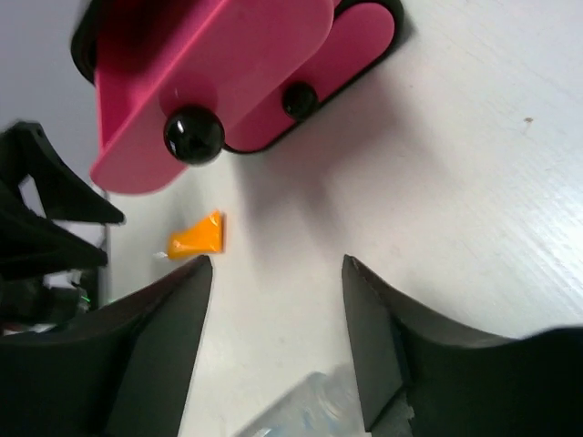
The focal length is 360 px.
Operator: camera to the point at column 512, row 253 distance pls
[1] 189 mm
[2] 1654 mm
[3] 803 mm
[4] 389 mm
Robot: [1]
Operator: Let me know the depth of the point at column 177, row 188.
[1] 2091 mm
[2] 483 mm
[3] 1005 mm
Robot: [2]
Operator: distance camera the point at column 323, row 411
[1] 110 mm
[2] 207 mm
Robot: [2]
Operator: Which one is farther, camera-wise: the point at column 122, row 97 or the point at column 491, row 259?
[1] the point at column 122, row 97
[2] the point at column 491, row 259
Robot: [1]
